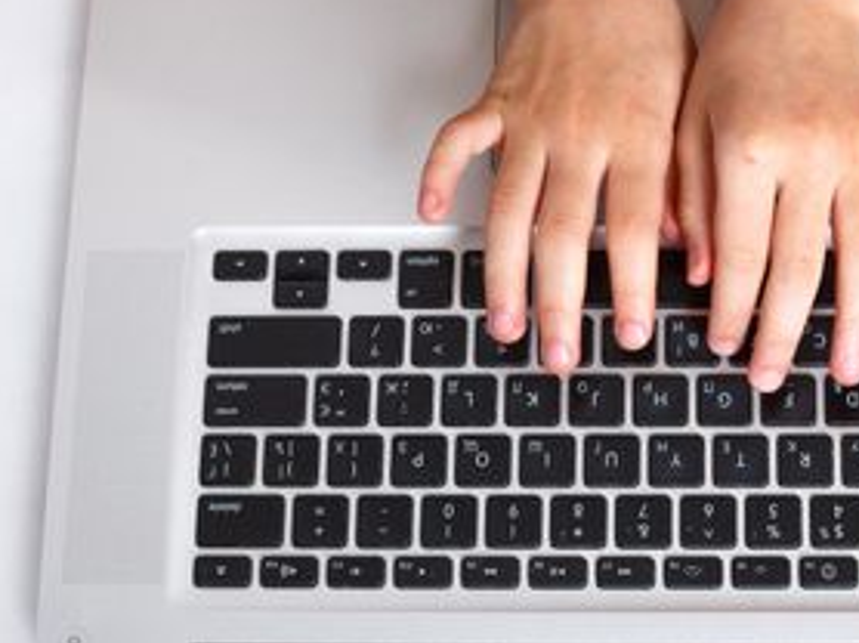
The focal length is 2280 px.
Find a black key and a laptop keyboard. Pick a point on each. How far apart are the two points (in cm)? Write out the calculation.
Black key: at (273, 344), depth: about 69.8 cm
Laptop keyboard: at (662, 434), depth: about 68.6 cm
Difference across the image: about 12.2 cm
Depth difference = 69.8 - 68.6 = 1.2 cm
Straight-line distance = sqrt(difference across the image^2 + depth difference^2) = sqrt(12.2^2 + 1.2^2) = 12.3 cm
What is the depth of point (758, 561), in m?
0.68
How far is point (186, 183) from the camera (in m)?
0.71
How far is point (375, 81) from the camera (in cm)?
72.0
